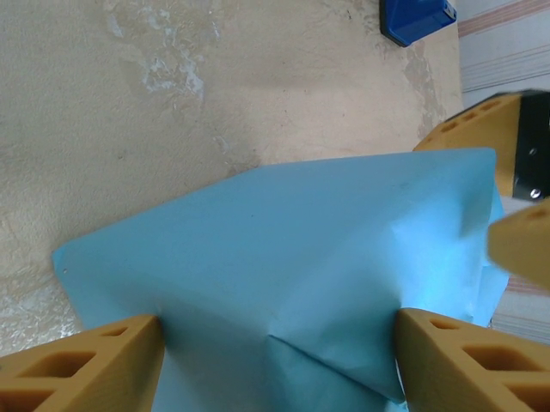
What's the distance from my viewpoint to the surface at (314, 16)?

I'd estimate 306 millimetres.

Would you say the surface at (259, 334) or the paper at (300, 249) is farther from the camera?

Looks like the paper at (300, 249).

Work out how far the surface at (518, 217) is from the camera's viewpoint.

Somewhere near 104 millimetres.

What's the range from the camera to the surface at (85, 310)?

I'd estimate 147 millimetres.

